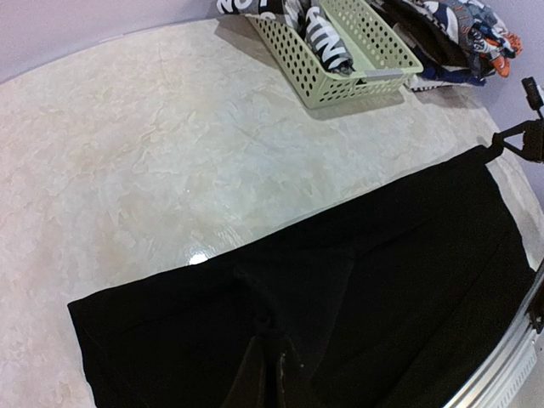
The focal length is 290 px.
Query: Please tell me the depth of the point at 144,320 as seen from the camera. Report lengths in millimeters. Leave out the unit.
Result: 251
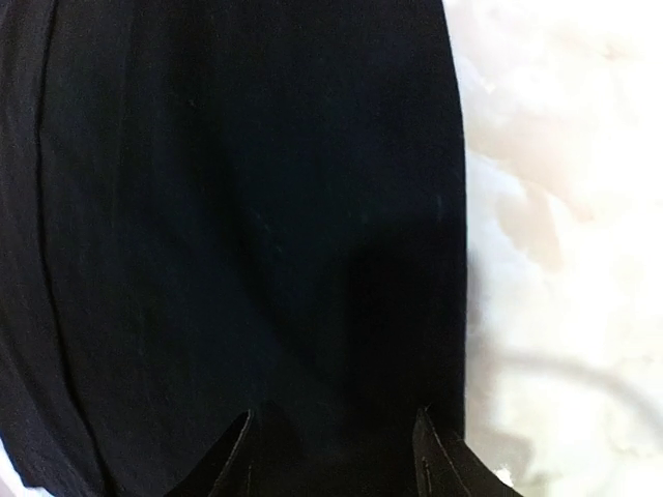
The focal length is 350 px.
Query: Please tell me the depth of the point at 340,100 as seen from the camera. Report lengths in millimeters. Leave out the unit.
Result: 99
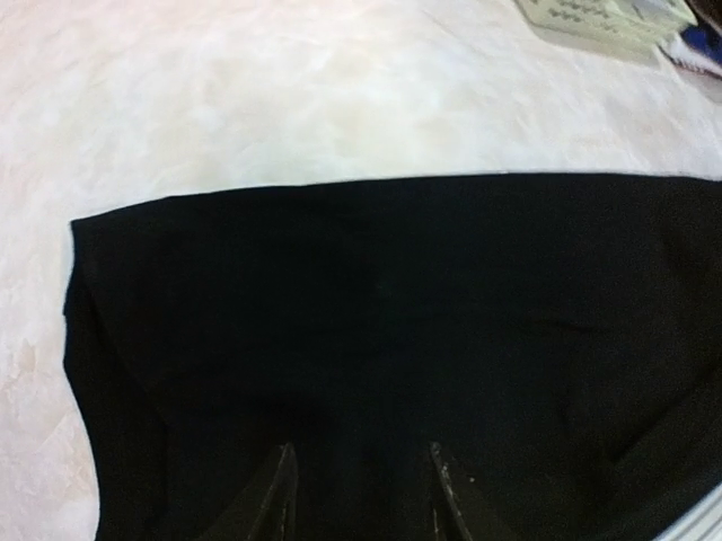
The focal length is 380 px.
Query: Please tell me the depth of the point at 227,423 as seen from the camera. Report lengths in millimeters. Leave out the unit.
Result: 173
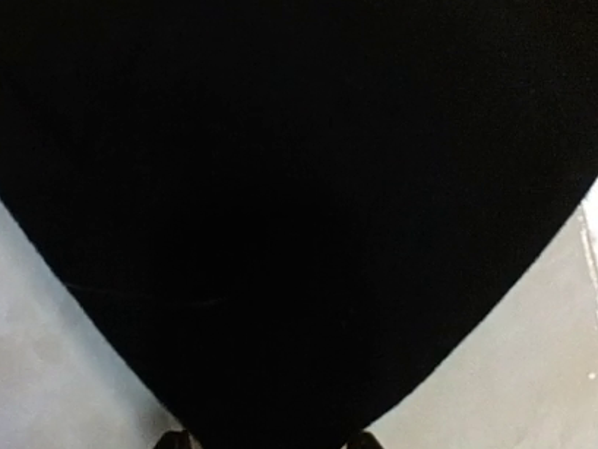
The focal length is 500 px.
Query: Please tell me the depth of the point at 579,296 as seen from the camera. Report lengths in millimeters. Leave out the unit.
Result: 105
